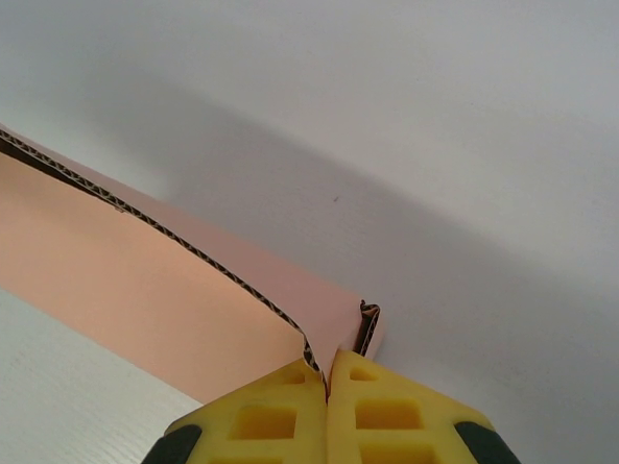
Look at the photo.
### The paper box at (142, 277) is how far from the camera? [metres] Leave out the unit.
0.22

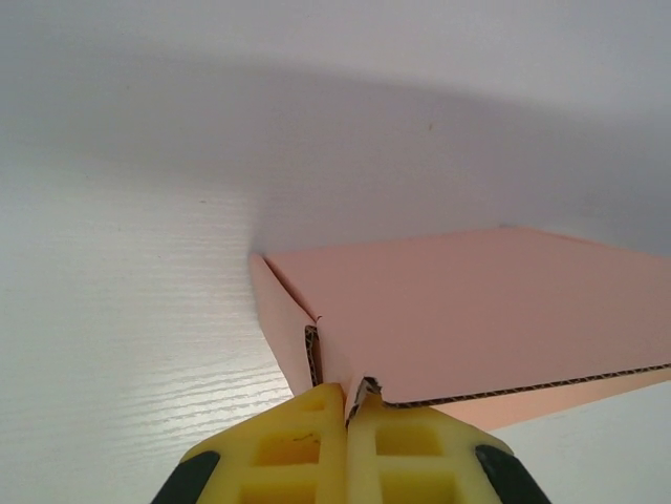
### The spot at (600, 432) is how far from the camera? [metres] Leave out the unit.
0.28

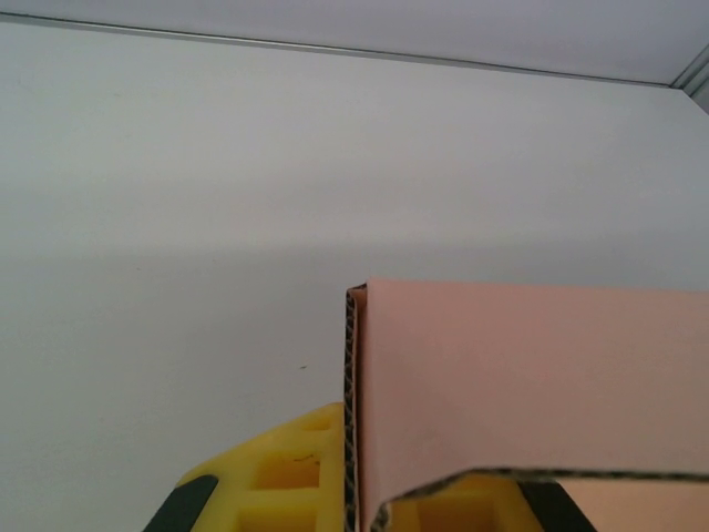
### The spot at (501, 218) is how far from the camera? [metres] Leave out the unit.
0.38

